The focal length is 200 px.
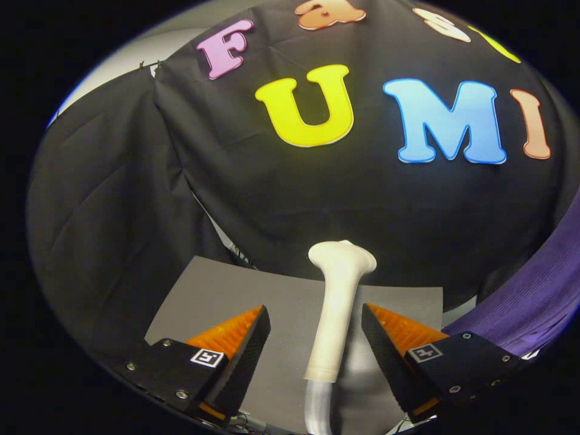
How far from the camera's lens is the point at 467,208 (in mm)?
478

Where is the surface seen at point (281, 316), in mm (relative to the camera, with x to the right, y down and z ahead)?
(-18, 178, 277)

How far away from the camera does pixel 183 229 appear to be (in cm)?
84.0

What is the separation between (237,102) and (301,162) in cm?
34.6

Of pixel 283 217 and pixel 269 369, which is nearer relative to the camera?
pixel 269 369

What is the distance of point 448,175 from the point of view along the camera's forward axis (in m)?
0.452

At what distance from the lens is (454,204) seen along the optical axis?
49.5cm

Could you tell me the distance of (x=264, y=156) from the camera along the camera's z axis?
669 millimetres

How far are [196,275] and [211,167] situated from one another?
52.9cm

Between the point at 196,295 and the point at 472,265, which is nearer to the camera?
the point at 196,295

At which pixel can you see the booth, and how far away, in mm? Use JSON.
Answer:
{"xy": [342, 199], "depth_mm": 667}

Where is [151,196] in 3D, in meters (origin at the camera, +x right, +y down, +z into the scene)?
(-0.596, -0.110, 0.691)

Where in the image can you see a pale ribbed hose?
(317, 408)

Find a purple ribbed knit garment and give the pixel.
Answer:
[553, 272]

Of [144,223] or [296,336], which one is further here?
[144,223]

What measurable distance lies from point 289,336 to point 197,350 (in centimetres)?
21.8

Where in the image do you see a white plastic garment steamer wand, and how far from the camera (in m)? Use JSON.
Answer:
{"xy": [336, 314], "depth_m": 0.208}

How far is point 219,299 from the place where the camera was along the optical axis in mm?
342

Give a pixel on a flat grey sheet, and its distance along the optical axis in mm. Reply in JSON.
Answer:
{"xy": [209, 290], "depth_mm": 371}

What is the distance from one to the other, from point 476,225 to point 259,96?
3.055 ft

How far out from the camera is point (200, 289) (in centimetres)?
38.3

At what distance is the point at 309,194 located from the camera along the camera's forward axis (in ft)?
2.324
